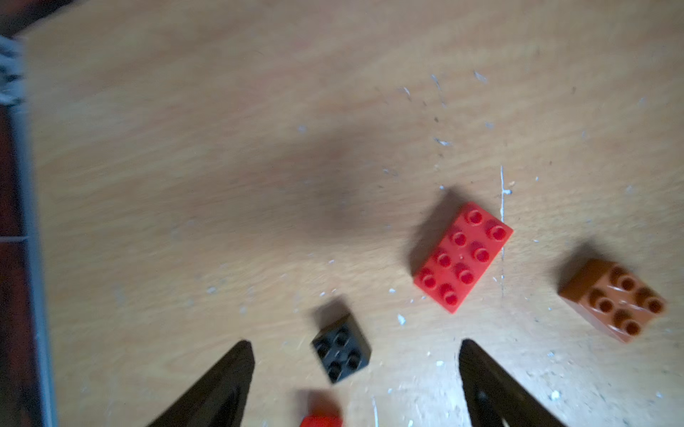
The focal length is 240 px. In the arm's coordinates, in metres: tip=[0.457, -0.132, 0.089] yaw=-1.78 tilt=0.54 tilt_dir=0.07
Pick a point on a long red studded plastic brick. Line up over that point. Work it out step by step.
Long red studded plastic brick: pixel (476, 237)
Spot straight below the gripper: (369, 292)
Error right in the picture ~ 0.069 m
Error up in the picture ~ 0.040 m
Picture right, in the arm's axes = (cos(yaw), sin(yaw)) = (cos(-1.78), sin(-1.78)) = (-0.208, -0.978)
Picture up, in the arm's axes = (-sin(yaw), cos(yaw)) = (0.978, -0.208)
Move = error right * picture right + error up * picture up = 0.069 * (-0.208, -0.978) + 0.040 * (0.978, -0.208) = (0.025, -0.076) m
Target = tip + move = (0.457, -0.132) + (0.025, -0.076) = (0.482, -0.208) m
Length of the move = sqrt(0.025**2 + (-0.076)**2) = 0.080 m
Lined up already (within 0.02 m)? 0.080 >= 0.02, so no
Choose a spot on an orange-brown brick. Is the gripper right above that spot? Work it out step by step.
Orange-brown brick: pixel (606, 294)
Spot straight below the gripper: (369, 292)
Error right in the picture ~ 0.140 m
Error up in the picture ~ 0.008 m
Picture right, in the arm's axes = (cos(yaw), sin(yaw)) = (cos(-1.78), sin(-1.78)) = (-0.208, -0.978)
Picture up, in the arm's axes = (-sin(yaw), cos(yaw)) = (0.978, -0.208)
Move = error right * picture right + error up * picture up = 0.140 * (-0.208, -0.978) + 0.008 * (0.978, -0.208) = (-0.021, -0.139) m
Target = tip + move = (0.457, -0.132) + (-0.021, -0.139) = (0.436, -0.271) m
Length of the move = sqrt((-0.021)**2 + (-0.139)**2) = 0.141 m
Lined up (within 0.02 m)? 0.141 >= 0.02, so no
